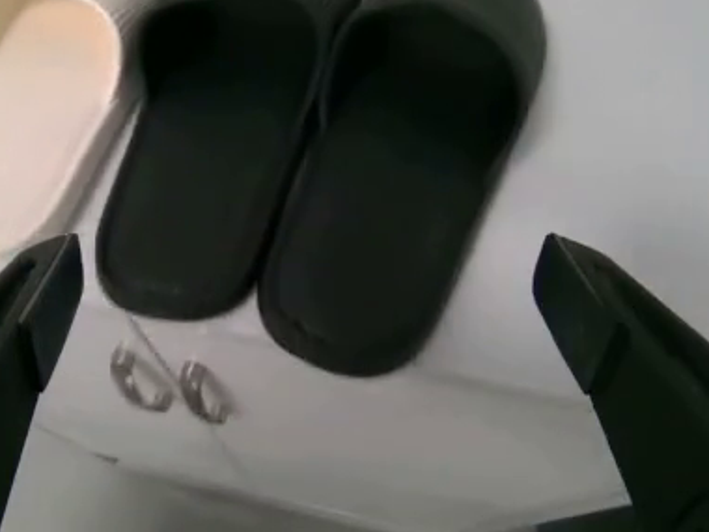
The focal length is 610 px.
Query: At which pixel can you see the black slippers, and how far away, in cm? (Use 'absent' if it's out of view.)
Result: <321, 146>, 30.4 centimeters
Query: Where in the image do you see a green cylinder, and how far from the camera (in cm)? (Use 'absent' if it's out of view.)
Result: absent
